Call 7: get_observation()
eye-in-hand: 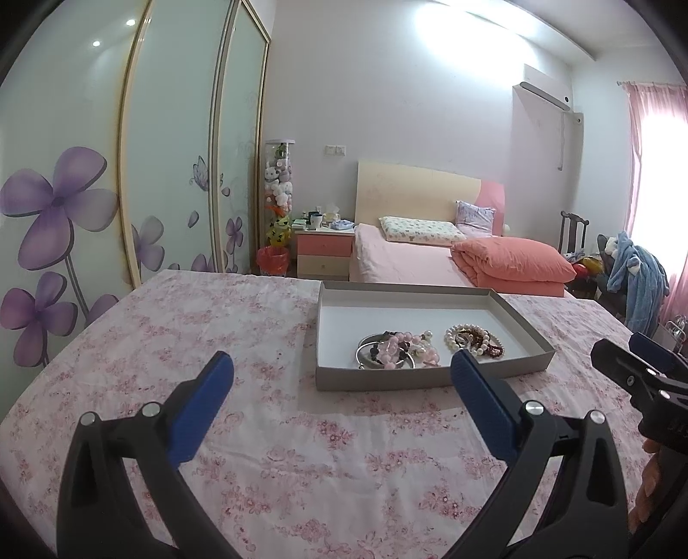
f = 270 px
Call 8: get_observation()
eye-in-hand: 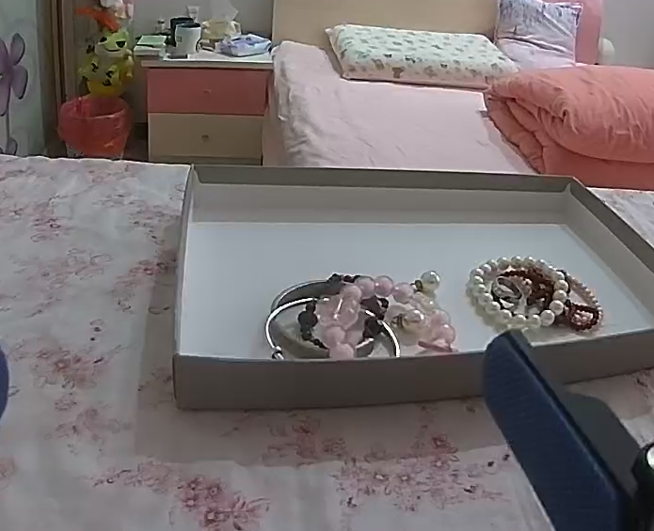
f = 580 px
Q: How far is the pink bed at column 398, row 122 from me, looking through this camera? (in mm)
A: 1551
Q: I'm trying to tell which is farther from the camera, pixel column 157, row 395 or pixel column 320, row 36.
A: pixel column 320, row 36
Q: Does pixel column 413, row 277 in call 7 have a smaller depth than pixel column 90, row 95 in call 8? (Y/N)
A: Y.
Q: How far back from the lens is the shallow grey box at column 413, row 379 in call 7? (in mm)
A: 256
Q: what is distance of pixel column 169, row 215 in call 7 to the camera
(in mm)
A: 994
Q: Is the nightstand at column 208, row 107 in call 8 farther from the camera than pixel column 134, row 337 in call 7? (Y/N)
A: Y.
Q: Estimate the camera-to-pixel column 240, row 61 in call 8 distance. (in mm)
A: 1910
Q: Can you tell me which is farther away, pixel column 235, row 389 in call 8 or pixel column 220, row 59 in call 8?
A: pixel column 220, row 59 in call 8
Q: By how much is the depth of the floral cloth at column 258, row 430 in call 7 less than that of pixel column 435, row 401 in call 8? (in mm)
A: 83
